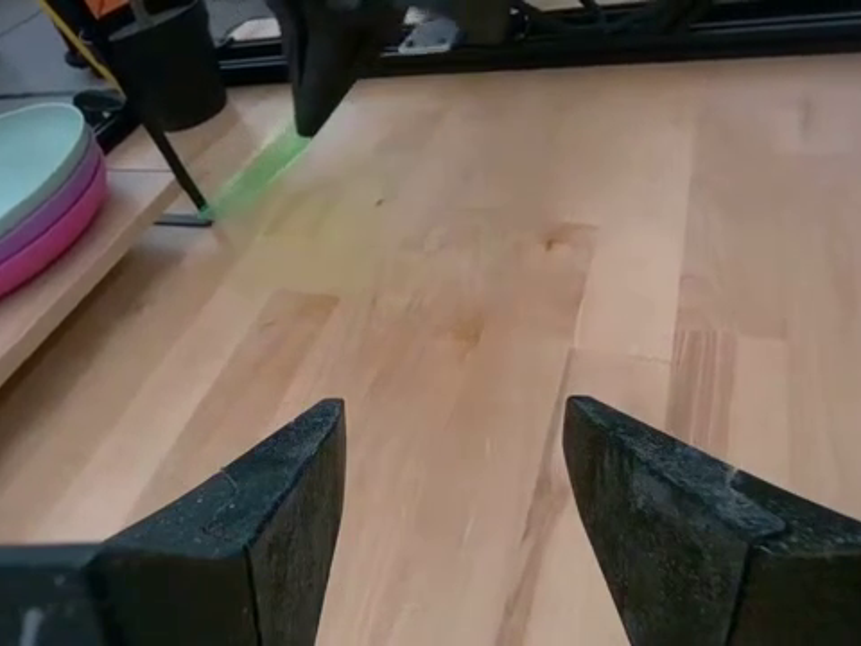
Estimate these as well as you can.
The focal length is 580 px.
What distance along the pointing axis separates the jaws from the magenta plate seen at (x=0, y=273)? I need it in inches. 9.0
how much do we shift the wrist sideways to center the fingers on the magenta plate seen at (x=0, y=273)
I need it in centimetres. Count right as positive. -24.5
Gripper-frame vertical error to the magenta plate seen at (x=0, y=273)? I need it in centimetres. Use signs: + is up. -2.9
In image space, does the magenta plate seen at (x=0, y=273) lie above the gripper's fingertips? yes
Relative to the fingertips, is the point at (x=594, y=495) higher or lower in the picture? lower
